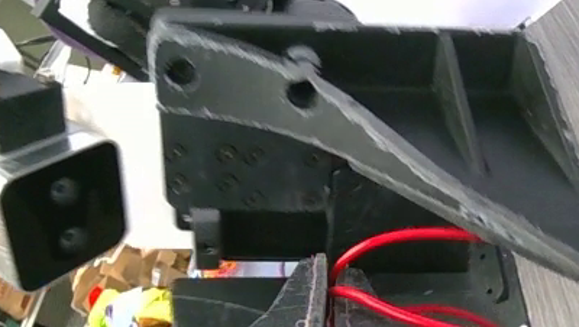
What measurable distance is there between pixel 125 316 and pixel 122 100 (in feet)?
9.459

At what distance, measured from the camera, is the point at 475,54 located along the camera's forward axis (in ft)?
0.546

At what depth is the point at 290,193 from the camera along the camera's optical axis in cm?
19.2

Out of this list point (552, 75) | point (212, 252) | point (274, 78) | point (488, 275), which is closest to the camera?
point (274, 78)

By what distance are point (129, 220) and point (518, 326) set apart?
40.3 cm

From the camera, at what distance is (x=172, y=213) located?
206 millimetres

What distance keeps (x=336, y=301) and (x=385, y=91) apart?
7.1 cm

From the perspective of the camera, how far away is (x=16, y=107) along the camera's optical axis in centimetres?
18.0

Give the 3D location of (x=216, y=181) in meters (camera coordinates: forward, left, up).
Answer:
(0.190, 0.021, -0.006)

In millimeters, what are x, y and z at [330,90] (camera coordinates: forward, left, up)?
(146, -10, 17)

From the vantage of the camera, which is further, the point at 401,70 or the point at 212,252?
the point at 212,252

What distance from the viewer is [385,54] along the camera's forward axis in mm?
165

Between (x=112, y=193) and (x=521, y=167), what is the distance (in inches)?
4.97

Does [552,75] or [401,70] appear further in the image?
[552,75]

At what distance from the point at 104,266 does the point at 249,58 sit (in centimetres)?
366.9

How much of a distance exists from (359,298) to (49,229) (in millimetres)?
113

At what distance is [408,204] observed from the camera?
195 millimetres

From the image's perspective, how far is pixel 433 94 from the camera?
0.546ft

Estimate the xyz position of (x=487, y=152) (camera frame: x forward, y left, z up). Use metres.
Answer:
(0.140, -0.045, 0.002)

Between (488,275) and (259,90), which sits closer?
(259,90)

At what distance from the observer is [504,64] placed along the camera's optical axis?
166 millimetres

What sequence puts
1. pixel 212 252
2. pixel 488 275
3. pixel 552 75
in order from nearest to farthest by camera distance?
pixel 212 252
pixel 488 275
pixel 552 75

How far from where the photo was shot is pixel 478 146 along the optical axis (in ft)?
0.455
